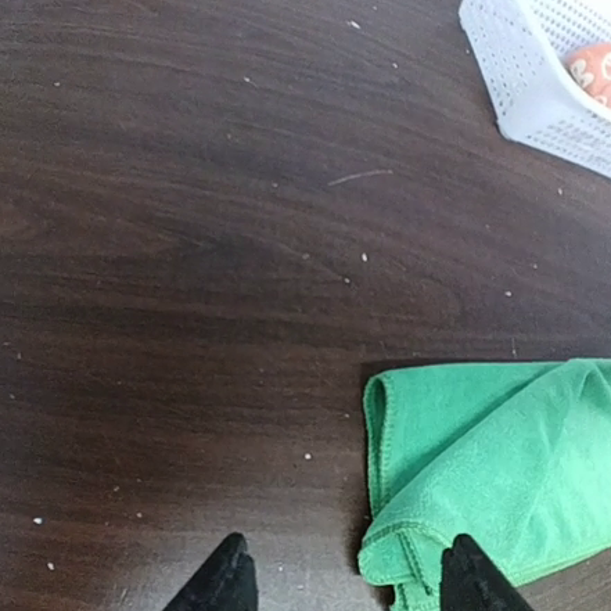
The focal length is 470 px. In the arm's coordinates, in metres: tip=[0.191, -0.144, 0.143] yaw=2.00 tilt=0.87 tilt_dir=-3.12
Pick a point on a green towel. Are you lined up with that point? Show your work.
Green towel: at (528, 457)
Going straight down, the gripper lands at: (231, 511)
Error right in the image ~ 0.194 m
Error up in the image ~ 0.028 m
Image right, in the arm's axes = (cos(yaw), sin(yaw)) = (cos(2.00), sin(2.00)) = (-0.416, 0.909)
Image up, in the arm's axes = (-sin(yaw), cos(yaw)) = (-0.909, -0.416)
Move = error right * image right + error up * image up = 0.194 * (-0.416, 0.909) + 0.028 * (-0.909, -0.416) = (-0.106, 0.165) m
Goal = tip + move = (0.191, -0.144) + (-0.106, 0.165) = (0.085, 0.021) m
Length of the move = sqrt((-0.106)**2 + 0.165**2) = 0.196 m
Lined up (within 0.02 m)? 0.196 >= 0.02, so no
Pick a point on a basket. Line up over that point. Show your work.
Basket: at (524, 24)
Going straight down, the gripper lands at: (231, 511)
Error right in the image ~ 0.171 m
Error up in the image ~ 0.342 m
Image right, in the arm's axes = (cos(yaw), sin(yaw)) = (cos(2.00), sin(2.00)) = (-0.416, 0.909)
Image up, in the arm's axes = (-sin(yaw), cos(yaw)) = (-0.909, -0.416)
Move = error right * image right + error up * image up = 0.171 * (-0.416, 0.909) + 0.342 * (-0.909, -0.416) = (-0.382, 0.013) m
Goal = tip + move = (0.191, -0.144) + (-0.382, 0.013) = (-0.191, -0.131) m
Length of the move = sqrt((-0.382)**2 + 0.013**2) = 0.382 m
Lined up already (within 0.02 m)? 0.382 >= 0.02, so no
